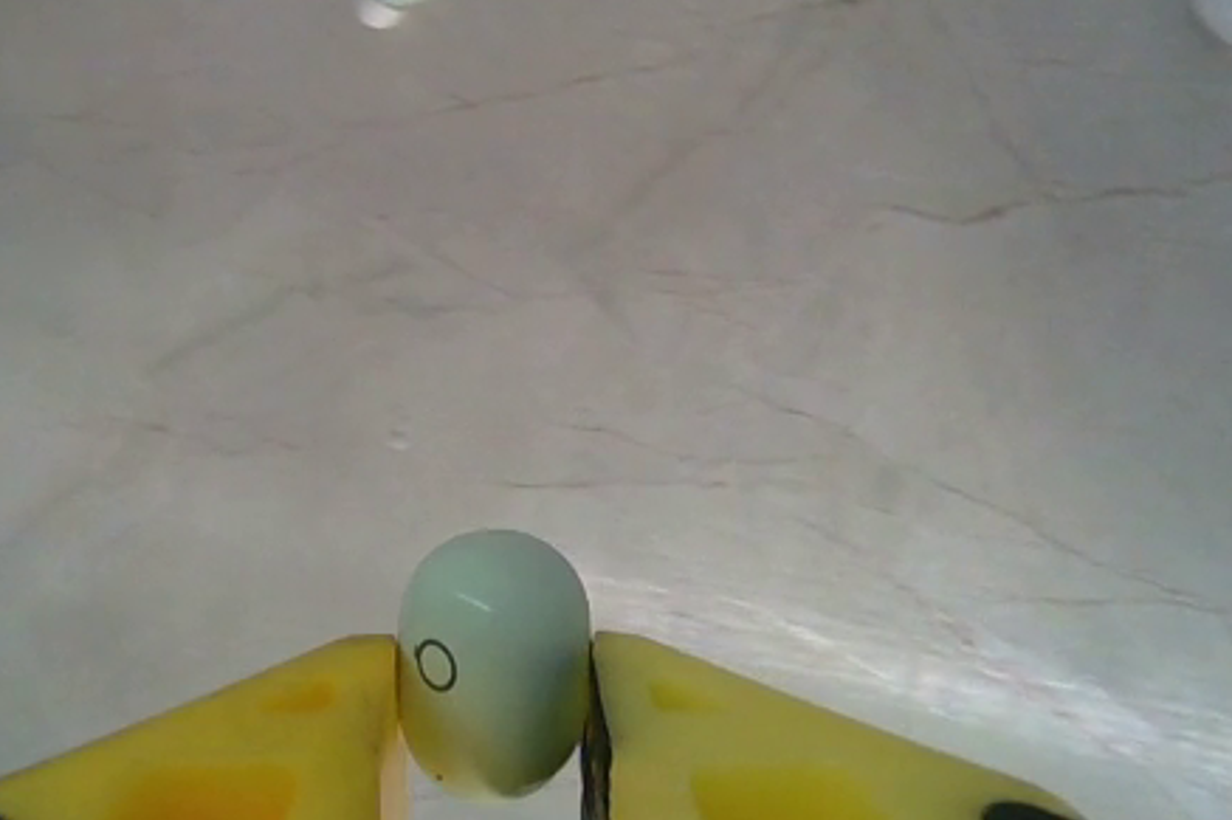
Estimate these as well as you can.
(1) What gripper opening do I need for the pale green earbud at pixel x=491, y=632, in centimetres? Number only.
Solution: 1.4
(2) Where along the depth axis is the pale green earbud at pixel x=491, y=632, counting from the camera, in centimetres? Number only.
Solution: 8.4
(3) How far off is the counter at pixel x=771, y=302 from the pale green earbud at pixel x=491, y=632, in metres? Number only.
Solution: 0.182
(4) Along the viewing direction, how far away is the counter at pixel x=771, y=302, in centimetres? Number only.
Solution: 25.2
